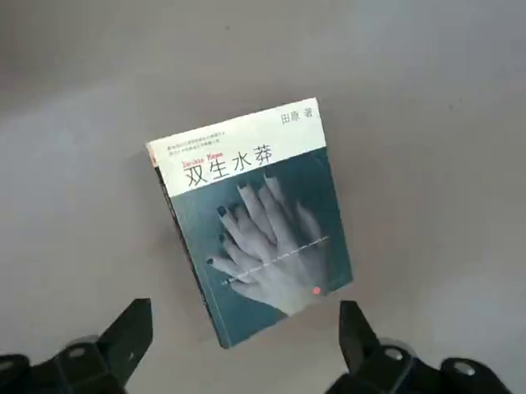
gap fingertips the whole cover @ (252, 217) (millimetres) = 159
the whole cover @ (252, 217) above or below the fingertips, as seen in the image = above
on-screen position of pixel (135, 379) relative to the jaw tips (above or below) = below
